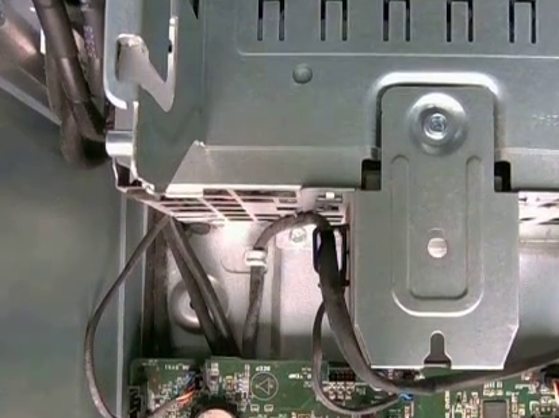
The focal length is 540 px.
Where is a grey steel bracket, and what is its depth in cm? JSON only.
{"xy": [436, 234], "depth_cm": 15.7}
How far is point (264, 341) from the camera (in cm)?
25.2
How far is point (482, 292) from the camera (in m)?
0.156
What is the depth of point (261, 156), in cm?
16.0
